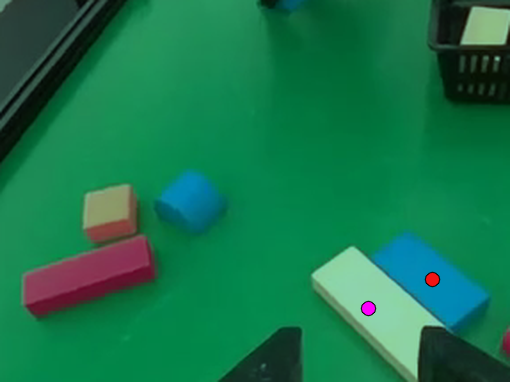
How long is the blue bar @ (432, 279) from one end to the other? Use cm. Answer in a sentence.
The real-world length of the blue bar @ (432, 279) comes to approximately 6.1 centimetres.

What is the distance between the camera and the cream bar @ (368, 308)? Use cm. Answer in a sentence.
From where the picture was taken, the cream bar @ (368, 308) is about 29.0 centimetres away.

